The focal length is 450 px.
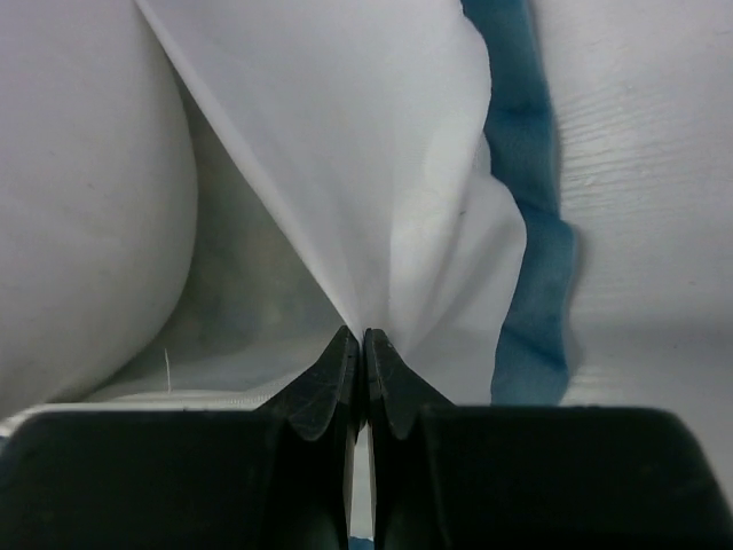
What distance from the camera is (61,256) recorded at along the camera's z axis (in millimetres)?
141

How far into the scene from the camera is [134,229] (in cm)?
15.6

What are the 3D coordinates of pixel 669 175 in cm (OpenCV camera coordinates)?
(11.9, -3.9, 17.1)

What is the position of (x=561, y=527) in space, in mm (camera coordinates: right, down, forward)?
(13, 16, 28)

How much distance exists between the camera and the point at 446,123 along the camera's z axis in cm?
16.7

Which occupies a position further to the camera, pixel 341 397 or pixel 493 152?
pixel 493 152

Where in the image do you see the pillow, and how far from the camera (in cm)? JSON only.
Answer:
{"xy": [81, 206], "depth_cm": 14.3}

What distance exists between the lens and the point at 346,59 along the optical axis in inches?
6.90

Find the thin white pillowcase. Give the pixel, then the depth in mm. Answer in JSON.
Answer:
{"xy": [378, 172], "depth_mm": 173}

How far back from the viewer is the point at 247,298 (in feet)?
0.62

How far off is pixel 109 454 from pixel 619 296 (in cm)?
19.9

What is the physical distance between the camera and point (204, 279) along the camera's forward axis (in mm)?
189

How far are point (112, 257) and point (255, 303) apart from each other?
0.187 ft

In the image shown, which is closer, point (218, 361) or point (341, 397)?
point (341, 397)

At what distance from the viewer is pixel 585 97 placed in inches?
7.10

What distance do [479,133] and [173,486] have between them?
0.16 metres

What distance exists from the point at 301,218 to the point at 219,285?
55 millimetres

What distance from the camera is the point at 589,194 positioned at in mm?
185
